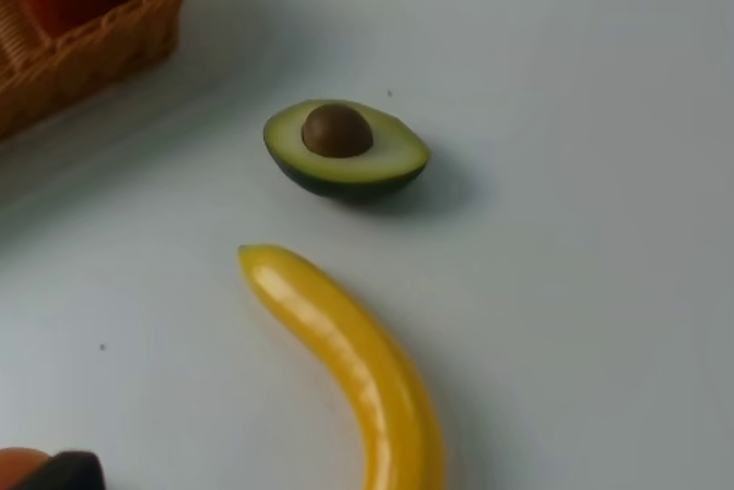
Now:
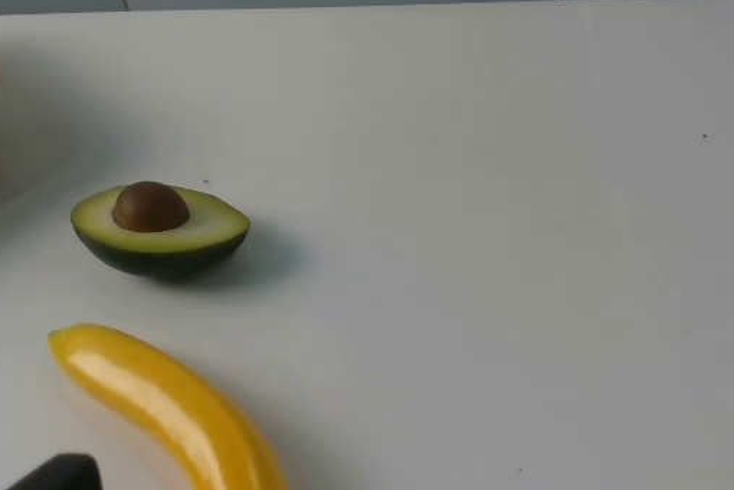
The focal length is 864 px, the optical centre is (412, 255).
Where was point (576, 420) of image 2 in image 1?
out of view
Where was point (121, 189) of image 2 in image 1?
[311, 107]
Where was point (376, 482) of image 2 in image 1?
[528, 440]
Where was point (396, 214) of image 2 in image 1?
[579, 153]
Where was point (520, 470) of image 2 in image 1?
[673, 453]
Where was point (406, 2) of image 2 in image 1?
out of view
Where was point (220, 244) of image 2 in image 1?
[400, 176]
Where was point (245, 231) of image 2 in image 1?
[424, 163]
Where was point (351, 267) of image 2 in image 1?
[527, 208]
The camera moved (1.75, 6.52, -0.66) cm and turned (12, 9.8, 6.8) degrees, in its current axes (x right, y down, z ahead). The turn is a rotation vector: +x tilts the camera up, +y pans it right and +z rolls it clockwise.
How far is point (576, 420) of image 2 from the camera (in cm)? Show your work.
Match in image 1: out of view, so can't triangulate
Depth by eye ~ 41.7 cm
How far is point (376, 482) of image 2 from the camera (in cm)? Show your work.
Match in image 1: (528, 440)
Lens distortion: small
With the camera's turn undone = (528, 440) rotated by (-12, -9.8, -6.8) degrees = (416, 631)
Shift in y = 631 - 482 = 149 px
Pixels from centre = 631 - 255 = 376 px
Depth = (focal length * move down - pixels from centre * move ahead) / shift = (864 * 6.52 - 376 * (-0.66)) / 149 = (5633.28 - (-248.16)) / 149 = 5881.44 / 149 = 39.5 cm
